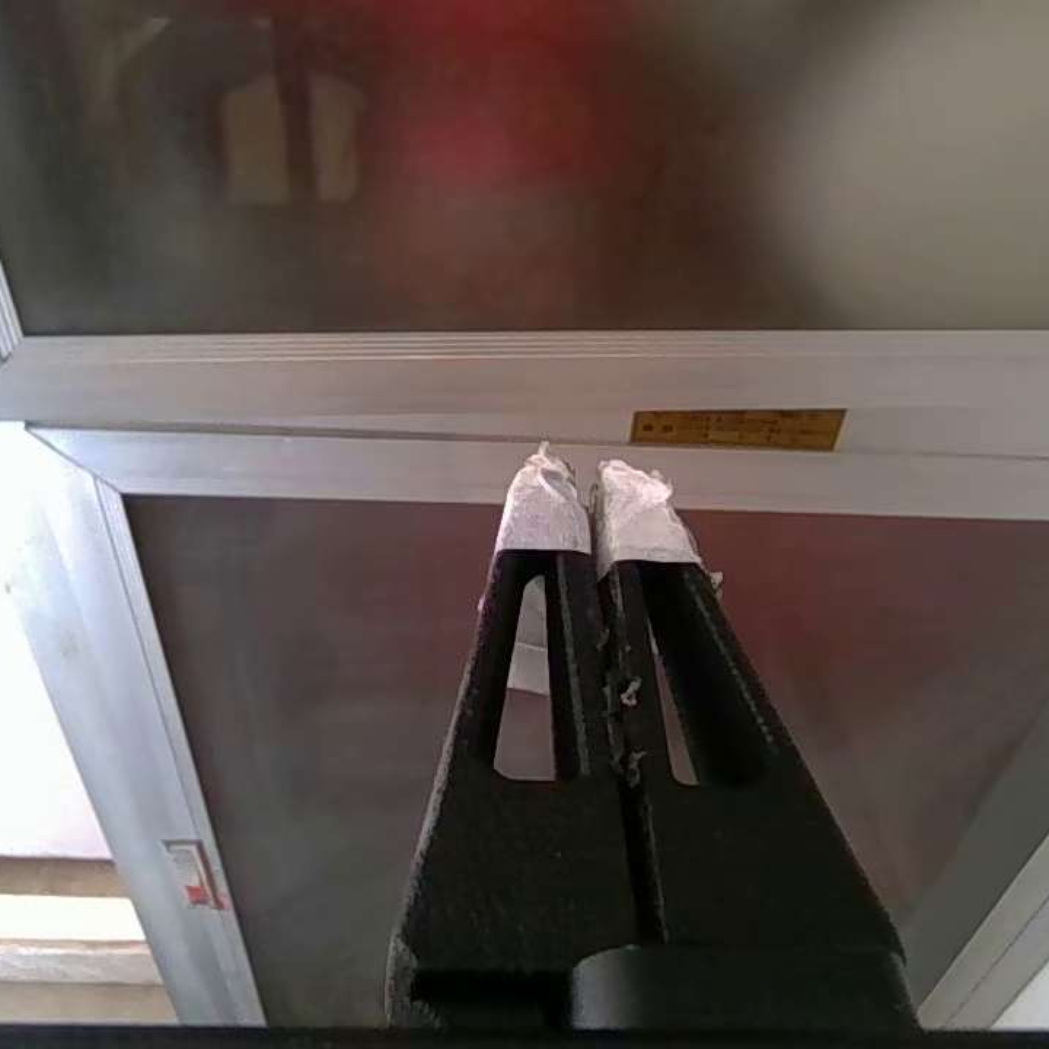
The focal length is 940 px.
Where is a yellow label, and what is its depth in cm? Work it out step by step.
Position in the image: (739, 427)
Edge pixels: (630, 432), (841, 430)
Apparent size = sqrt((841 - 630)^2 + (432 - 430)^2) = 211 px
True size ≈ 8.8 cm
Distance from the camera = focal length * true size / apparent size = 940 * 8.8 / 211 = 39.2 cm
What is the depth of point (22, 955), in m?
1.04
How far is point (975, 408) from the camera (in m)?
0.38
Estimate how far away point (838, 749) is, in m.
0.53
